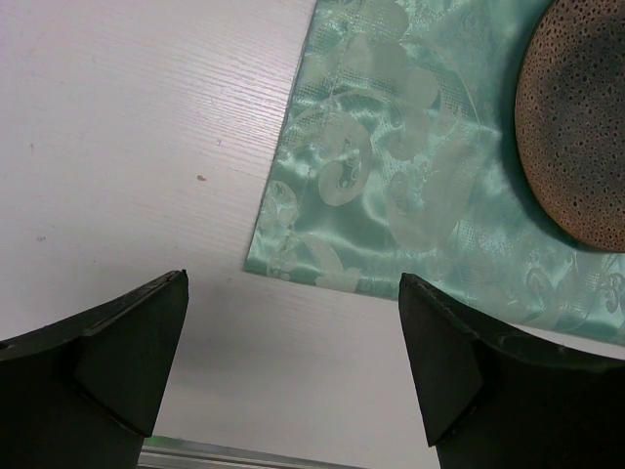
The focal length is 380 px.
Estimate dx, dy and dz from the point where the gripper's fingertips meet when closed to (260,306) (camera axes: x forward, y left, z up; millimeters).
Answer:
(155, 30, -37)

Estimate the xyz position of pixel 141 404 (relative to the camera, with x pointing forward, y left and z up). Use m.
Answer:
(0.110, 0.047, -0.048)

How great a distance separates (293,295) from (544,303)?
23.1 cm

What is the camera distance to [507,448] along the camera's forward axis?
0.236 ft

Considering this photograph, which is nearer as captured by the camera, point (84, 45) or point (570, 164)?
point (84, 45)

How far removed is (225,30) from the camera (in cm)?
27.2

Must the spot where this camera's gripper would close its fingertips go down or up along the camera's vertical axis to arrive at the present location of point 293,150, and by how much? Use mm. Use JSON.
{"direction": "up", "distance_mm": 82}

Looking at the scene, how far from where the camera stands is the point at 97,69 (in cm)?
26.2

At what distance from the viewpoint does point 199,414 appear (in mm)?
309

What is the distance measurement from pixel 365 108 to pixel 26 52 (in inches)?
9.35

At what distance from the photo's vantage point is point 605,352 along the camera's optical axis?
1.223ft

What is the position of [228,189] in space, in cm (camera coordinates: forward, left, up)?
(28.7, 5.8, 3.7)

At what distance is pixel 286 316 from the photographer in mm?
309

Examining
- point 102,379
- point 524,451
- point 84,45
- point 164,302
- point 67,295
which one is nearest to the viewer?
point 524,451

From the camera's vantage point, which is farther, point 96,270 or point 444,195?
point 444,195

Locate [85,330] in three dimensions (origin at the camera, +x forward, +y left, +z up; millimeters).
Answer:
(88, 51, -21)

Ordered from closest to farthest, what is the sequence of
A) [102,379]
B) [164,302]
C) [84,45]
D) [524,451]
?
1. [524,451]
2. [102,379]
3. [164,302]
4. [84,45]

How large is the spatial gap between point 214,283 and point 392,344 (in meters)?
0.16

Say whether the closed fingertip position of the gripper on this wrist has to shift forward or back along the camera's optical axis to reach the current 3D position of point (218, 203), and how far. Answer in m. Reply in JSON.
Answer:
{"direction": "forward", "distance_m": 0.138}

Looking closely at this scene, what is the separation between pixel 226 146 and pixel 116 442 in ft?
0.73

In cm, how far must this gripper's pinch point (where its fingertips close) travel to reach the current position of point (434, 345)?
6.1

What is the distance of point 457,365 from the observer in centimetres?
9.1

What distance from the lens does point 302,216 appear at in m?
0.30

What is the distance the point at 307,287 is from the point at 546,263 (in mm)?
218

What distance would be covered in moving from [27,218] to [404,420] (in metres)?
0.34

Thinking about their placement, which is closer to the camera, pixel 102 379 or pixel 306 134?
pixel 102 379

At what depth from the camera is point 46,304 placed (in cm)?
27.7
